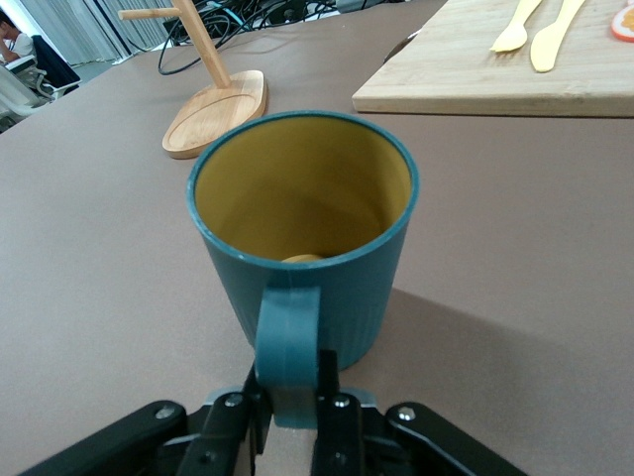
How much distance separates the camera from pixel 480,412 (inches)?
6.1 inches.
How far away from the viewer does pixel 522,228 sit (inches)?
8.4 inches.
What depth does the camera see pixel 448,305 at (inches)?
7.7 inches.
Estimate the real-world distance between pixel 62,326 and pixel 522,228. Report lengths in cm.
33.2 centimeters.
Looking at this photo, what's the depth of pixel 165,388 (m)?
0.219 meters.
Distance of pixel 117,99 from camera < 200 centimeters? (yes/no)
Yes.
